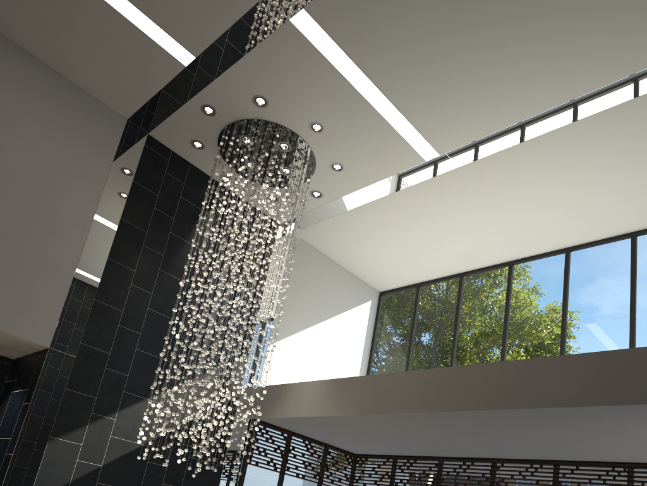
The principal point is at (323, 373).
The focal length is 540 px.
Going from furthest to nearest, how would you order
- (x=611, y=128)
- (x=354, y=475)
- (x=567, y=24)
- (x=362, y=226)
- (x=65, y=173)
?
(x=354, y=475), (x=362, y=226), (x=65, y=173), (x=611, y=128), (x=567, y=24)

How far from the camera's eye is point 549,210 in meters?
7.21

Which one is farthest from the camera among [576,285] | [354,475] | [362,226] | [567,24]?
[354,475]

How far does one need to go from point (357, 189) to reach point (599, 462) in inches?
185

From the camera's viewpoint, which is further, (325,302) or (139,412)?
(325,302)

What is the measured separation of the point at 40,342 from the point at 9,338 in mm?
320

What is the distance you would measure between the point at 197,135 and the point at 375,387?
3.97 metres

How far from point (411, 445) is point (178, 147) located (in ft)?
17.0

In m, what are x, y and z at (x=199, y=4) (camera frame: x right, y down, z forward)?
(-1.18, -3.53, 5.21)

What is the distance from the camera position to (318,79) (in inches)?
229

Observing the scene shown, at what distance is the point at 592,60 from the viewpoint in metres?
5.05

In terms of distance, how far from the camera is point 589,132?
5854 millimetres

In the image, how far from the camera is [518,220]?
24.7 feet

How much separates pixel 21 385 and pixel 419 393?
4.60 m

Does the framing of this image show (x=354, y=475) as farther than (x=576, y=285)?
Yes

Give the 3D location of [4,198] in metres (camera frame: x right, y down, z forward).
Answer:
(-3.44, -1.89, 5.88)

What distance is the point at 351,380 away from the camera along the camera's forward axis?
6806 millimetres

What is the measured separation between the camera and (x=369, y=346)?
10.0 m

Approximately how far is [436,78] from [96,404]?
5.15 metres

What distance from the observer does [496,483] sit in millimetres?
7432

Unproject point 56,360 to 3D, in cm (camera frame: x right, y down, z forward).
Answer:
(-300, -15, 612)

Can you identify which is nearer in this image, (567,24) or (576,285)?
(567,24)

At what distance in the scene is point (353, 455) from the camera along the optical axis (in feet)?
30.9
